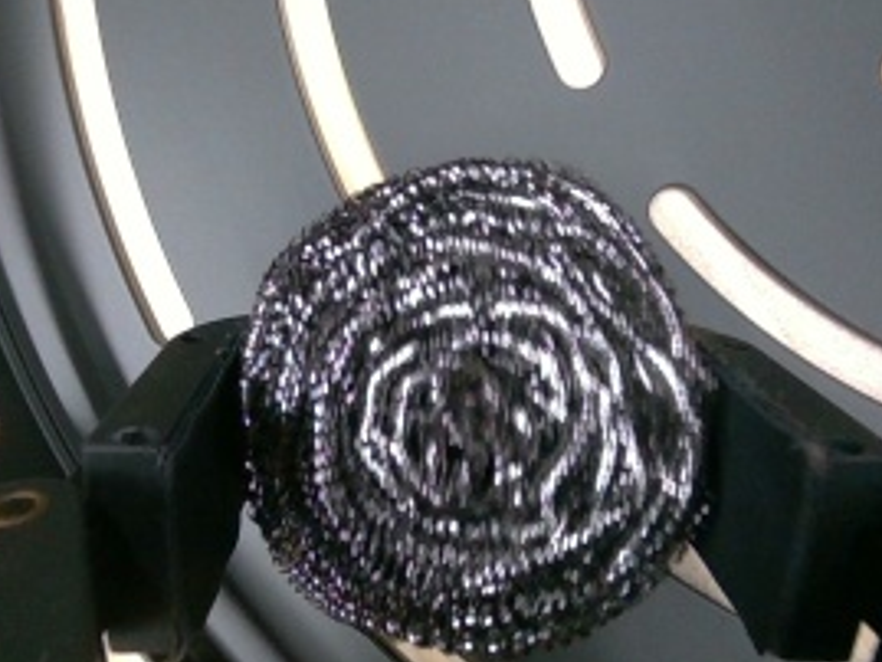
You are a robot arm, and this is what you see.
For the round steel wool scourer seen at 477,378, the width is 4.4 cm.
